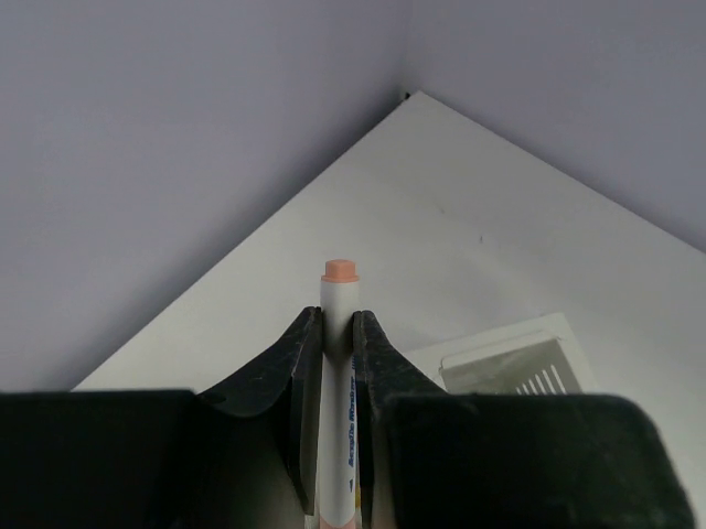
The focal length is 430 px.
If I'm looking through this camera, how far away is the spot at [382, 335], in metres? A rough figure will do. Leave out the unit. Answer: 0.12
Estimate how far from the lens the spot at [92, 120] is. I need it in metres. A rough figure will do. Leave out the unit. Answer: 0.27
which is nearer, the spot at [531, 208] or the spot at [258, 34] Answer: spot at [258, 34]
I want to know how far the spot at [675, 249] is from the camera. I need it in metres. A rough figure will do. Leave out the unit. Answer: 0.44
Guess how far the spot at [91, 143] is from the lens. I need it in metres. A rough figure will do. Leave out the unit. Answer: 0.28
